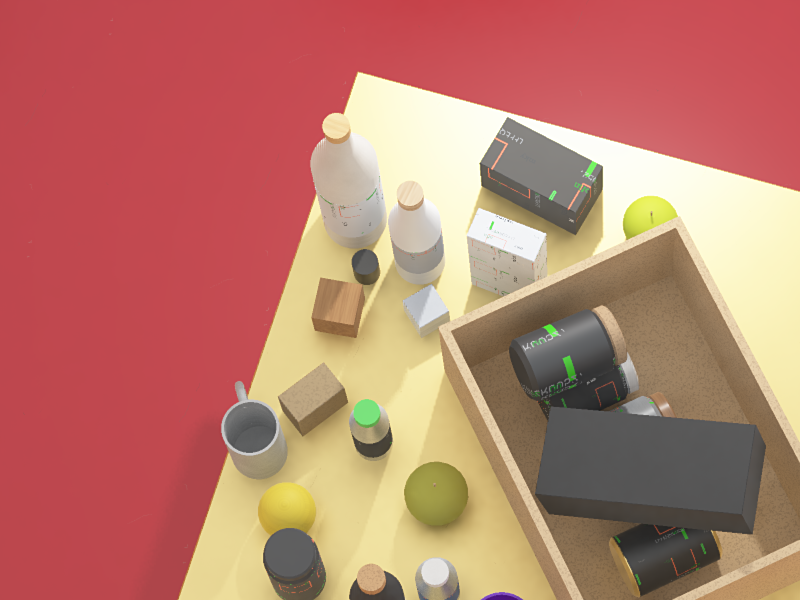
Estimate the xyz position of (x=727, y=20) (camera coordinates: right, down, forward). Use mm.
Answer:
(468, -399, 4316)

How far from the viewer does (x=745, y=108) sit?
4.27m

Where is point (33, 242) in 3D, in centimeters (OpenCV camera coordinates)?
(-51.8, -8.1, 426.9)

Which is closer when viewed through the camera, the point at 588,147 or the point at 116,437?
the point at 588,147

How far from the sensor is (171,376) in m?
4.20

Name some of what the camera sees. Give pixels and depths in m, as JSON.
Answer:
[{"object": "bottle", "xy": [371, 430], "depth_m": 3.400}, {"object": "can", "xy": [661, 555], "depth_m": 3.368}]

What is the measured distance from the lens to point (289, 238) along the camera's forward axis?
13.943 ft

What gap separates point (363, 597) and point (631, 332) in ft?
1.63

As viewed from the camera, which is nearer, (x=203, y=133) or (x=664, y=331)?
(x=664, y=331)

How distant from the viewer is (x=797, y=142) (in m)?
4.25

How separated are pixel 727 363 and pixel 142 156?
3.811 ft

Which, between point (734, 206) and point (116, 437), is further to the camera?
point (116, 437)

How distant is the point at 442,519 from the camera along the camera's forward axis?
3425 millimetres

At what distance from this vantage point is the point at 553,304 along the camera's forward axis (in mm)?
3445

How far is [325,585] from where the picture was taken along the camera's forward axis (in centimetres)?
345.6

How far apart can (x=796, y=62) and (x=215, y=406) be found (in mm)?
957

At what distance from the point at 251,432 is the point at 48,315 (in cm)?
80.0

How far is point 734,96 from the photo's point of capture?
4279 mm
